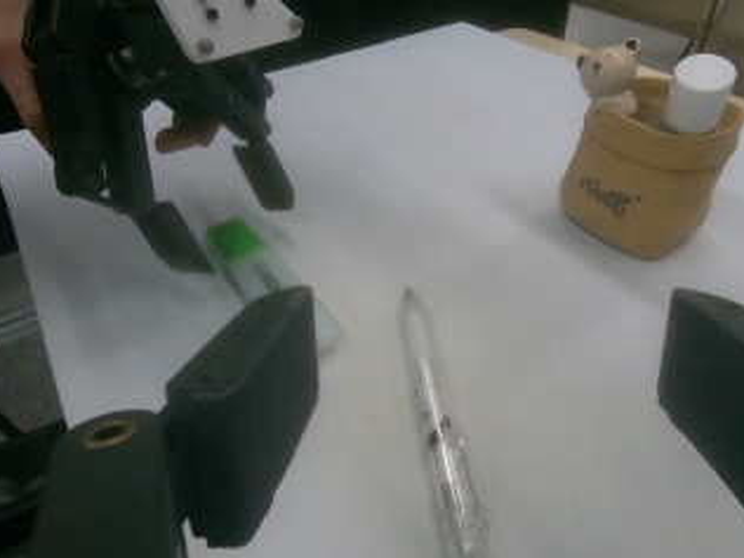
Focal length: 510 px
Please determine how far apart the tan pouch at pixel (641, 175) and the pen at pixel (457, 502) are. (Unit: centimetres)
Answer:
approx. 18.3cm
Estimate the white cylinder at pixel (705, 71)'s real width, not how big it looks in the image. (Unit: centimetres)
Answer:
approx. 2.3cm
Give an estimate of the distance between the toy bear at pixel (606, 64) and the white cylinder at pixel (705, 71). (Unit: centimetres)
Answer:
approx. 4.7cm
the depth at the tan pouch at pixel (641, 175), in centimetres?
Answer:
approx. 26.2cm
